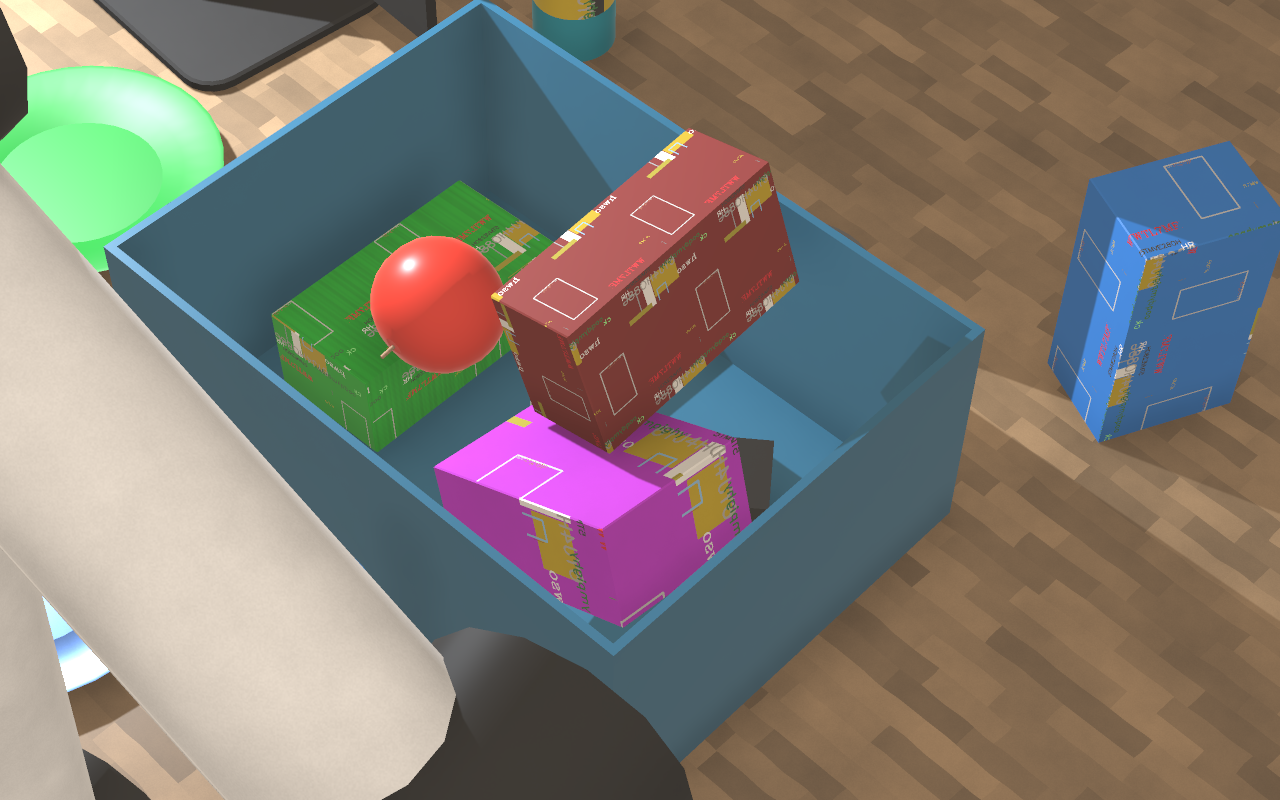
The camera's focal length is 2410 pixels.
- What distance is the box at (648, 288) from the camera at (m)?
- About 1.30 m.
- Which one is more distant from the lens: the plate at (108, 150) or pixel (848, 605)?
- The plate at (108, 150).
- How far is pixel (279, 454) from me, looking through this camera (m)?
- About 1.36 m.
